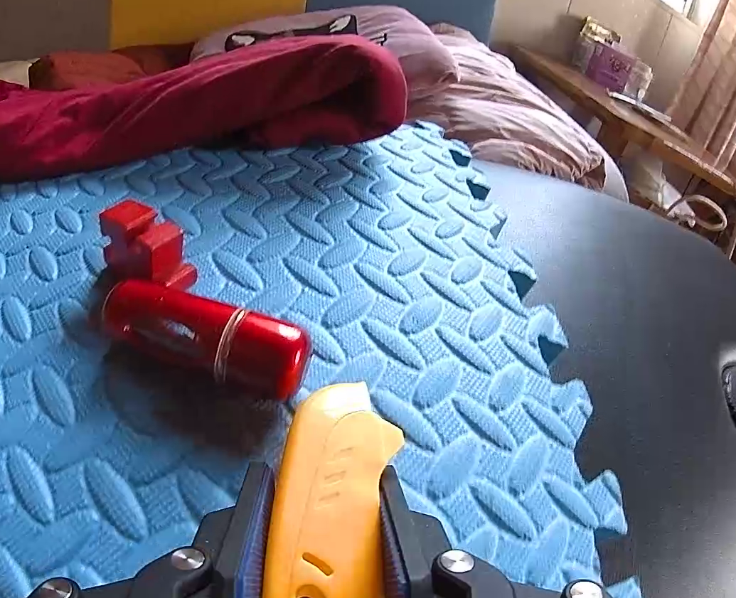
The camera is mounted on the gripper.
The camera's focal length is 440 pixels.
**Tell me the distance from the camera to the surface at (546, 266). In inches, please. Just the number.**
10

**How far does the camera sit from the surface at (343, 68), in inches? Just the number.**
9

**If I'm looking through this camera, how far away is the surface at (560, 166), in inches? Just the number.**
17

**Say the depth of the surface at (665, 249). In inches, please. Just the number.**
14

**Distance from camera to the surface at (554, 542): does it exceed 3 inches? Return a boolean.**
true

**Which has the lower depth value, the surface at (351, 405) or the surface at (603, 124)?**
surface at (351, 405)

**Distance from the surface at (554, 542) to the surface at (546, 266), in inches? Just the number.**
6

